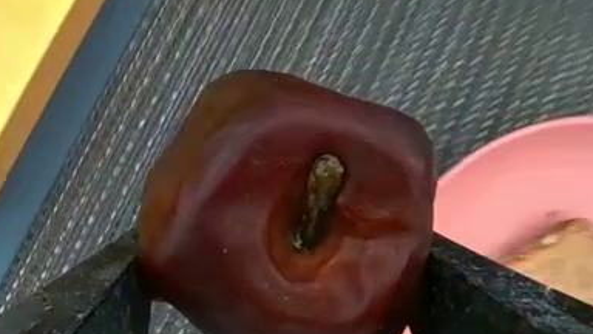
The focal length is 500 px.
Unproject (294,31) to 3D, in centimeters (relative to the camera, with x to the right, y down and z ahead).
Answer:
(-0.2, -5.7, 21.2)

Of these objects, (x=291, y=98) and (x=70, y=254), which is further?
(x=70, y=254)

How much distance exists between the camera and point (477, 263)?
0.291 feet

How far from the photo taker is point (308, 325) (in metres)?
0.087

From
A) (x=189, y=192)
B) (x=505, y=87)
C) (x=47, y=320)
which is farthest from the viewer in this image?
(x=505, y=87)

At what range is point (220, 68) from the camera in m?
0.203

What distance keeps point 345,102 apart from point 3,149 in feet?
0.376

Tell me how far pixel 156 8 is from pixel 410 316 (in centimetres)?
16.0

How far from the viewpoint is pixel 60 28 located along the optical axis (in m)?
0.143

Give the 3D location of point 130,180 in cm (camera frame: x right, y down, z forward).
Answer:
(-6.6, 0.5, 19.1)

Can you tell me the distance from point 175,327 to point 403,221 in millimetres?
130

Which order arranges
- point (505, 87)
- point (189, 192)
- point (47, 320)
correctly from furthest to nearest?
point (505, 87) → point (189, 192) → point (47, 320)

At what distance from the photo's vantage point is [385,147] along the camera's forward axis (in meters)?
0.088

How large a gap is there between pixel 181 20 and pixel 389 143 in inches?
5.58

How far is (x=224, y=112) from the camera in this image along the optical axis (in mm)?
91

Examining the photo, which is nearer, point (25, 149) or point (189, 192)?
point (189, 192)

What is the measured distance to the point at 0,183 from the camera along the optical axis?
16.6cm

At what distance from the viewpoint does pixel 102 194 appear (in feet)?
0.618

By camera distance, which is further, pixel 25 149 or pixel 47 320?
pixel 25 149

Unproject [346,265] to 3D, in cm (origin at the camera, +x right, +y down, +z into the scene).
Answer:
(0.8, 1.7, 8.9)

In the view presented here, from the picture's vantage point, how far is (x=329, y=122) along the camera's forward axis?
0.087 meters
